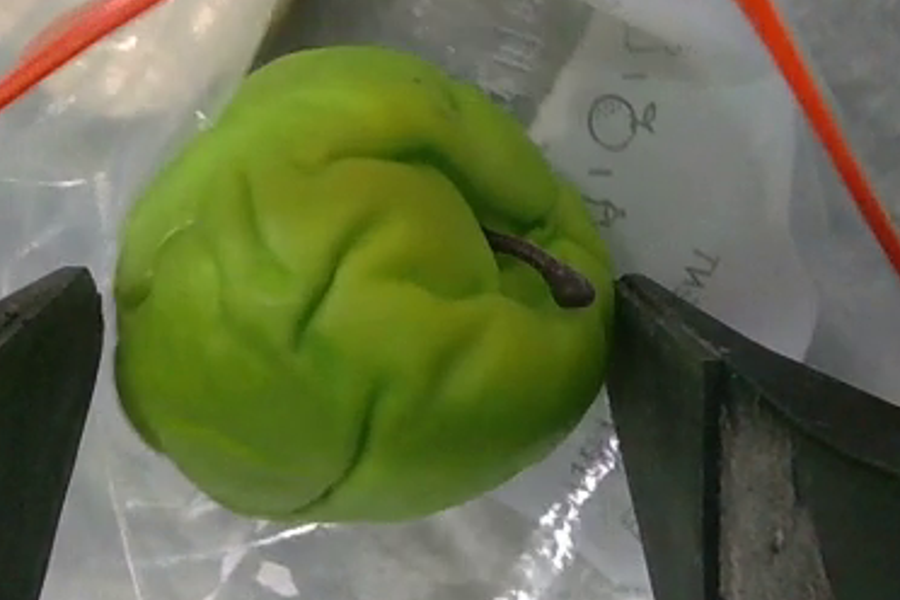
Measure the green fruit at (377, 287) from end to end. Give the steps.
Real size ≈ 6.5 cm
Endpoints: (197, 484), (520, 131)
Apparent size = √((520 − 197)² + (484 − 131)²) = 478 px
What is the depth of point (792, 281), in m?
0.145
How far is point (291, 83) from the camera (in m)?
0.129
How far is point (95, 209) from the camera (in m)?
0.195
